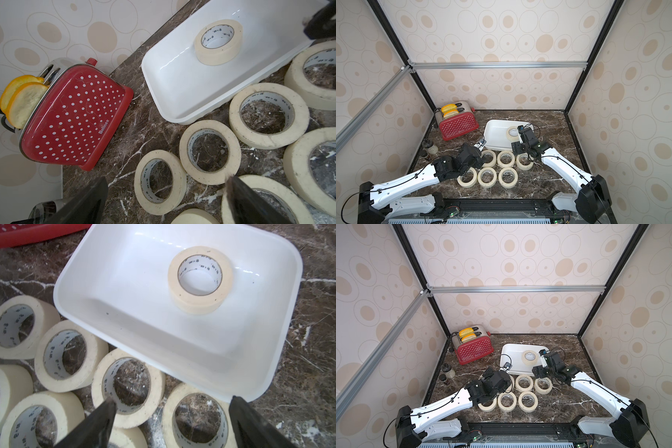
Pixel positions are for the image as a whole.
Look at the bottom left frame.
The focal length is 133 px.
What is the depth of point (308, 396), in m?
0.22
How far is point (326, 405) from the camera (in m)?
0.21
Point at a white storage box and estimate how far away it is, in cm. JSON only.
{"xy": [128, 283], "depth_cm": 28.9}
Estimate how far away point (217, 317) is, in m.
0.26
